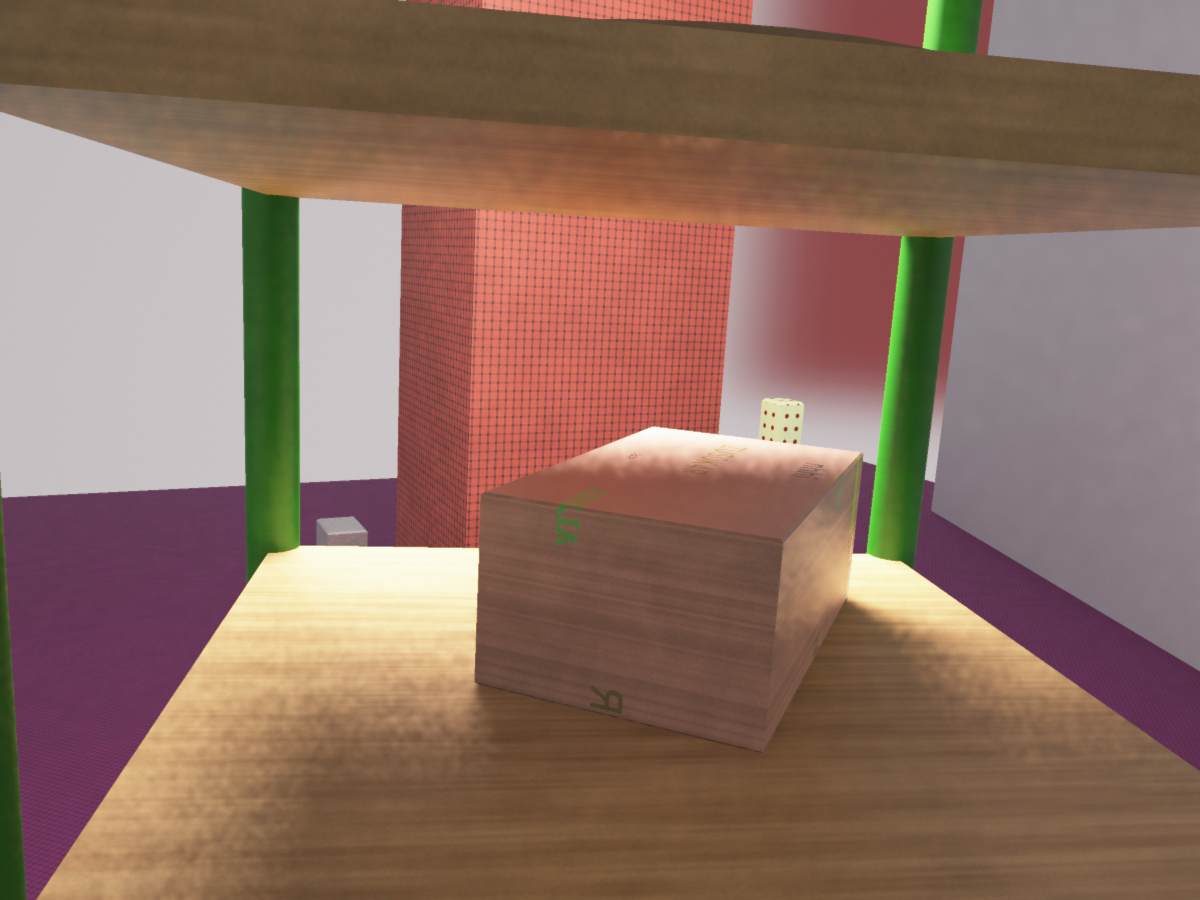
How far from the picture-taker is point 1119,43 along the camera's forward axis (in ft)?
10.990

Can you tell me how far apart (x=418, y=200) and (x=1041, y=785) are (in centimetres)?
26.3

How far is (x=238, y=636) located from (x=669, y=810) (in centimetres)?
15.4

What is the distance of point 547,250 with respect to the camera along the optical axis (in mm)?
1368

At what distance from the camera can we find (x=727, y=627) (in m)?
0.243

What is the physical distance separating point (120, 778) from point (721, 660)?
142 mm

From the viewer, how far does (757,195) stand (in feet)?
0.770

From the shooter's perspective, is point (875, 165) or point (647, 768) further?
point (647, 768)

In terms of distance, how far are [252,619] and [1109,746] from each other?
0.841 ft

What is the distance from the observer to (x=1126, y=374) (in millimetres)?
3244

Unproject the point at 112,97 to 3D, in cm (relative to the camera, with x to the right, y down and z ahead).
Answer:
(-6.6, -4.8, 13.1)

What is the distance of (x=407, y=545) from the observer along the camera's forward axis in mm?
1674

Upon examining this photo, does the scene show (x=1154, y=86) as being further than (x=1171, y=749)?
No

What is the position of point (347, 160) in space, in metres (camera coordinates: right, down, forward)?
(-0.053, -0.061, 0.204)

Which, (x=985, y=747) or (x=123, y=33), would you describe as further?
(x=985, y=747)

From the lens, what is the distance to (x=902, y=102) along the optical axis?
0.140 meters

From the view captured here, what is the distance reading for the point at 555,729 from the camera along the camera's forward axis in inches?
9.91

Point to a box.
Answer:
[668,579]
